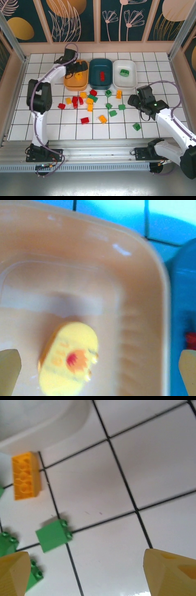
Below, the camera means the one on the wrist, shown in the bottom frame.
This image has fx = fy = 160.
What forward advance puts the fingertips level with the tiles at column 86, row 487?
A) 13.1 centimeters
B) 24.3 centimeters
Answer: A)
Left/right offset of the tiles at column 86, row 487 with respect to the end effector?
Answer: right by 0.3 centimeters
